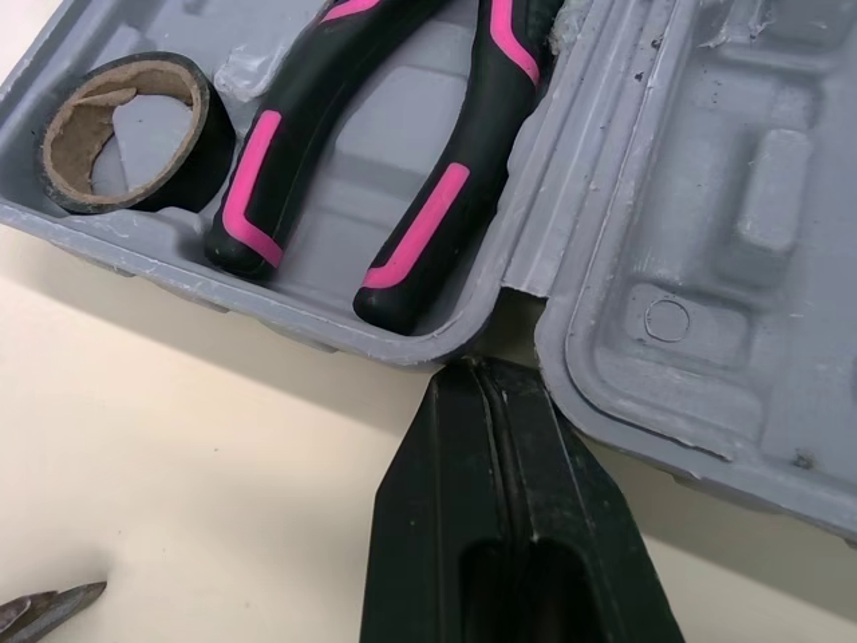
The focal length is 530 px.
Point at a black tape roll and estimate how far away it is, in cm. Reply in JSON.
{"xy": [78, 127], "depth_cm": 11.8}
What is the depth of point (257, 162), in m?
0.099
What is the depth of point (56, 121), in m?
0.116
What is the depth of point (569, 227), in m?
0.088
